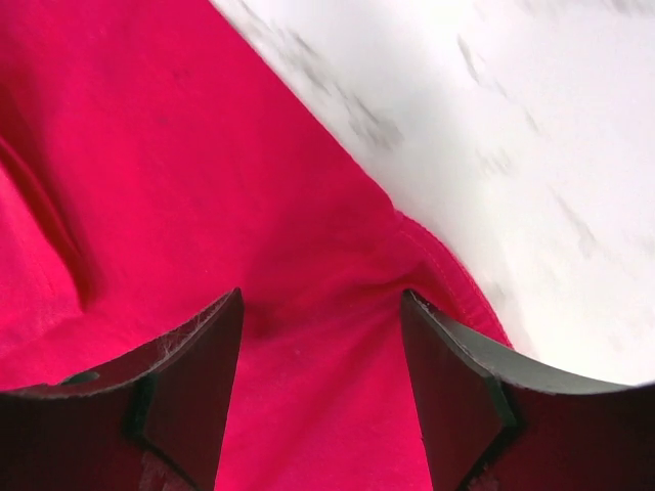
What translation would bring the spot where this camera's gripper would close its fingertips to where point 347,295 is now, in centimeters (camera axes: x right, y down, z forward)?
(1.0, -0.2, 0.3)

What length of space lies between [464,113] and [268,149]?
2.81 inches

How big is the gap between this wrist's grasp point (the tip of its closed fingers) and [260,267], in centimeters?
2.7

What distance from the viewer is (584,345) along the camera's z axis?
0.148m

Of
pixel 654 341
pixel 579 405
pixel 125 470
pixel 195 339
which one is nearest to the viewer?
pixel 579 405

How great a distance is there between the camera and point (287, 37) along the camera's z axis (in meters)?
0.144

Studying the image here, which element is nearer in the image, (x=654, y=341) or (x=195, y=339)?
(x=195, y=339)

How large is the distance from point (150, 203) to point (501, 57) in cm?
14.0

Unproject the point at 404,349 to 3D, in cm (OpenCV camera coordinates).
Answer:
(2.9, 3.8, 14.9)

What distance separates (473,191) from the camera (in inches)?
5.69

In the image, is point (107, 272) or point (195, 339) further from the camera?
point (107, 272)

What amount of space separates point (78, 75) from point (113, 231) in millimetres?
62

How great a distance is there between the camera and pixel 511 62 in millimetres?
136

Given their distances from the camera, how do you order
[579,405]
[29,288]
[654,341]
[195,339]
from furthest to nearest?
[29,288] → [654,341] → [195,339] → [579,405]

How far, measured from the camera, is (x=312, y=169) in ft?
0.486

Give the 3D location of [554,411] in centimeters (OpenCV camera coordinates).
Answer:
(2.9, 2.1, 5.1)

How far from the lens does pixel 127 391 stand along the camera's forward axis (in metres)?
0.065

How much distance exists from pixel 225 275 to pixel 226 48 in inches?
3.36

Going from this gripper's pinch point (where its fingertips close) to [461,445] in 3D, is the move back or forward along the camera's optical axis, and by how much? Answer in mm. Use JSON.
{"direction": "back", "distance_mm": 63}

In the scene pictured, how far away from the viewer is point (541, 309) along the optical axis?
148 mm

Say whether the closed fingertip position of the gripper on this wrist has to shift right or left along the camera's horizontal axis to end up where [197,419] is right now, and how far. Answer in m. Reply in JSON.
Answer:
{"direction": "left", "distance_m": 0.030}

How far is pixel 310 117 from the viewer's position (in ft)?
0.484

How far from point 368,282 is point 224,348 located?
57 millimetres

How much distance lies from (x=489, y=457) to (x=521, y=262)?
0.092 metres

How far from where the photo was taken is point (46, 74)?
0.156 metres

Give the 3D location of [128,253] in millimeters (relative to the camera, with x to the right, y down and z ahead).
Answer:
(-81, 3, 163)

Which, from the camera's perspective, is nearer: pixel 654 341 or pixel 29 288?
pixel 654 341
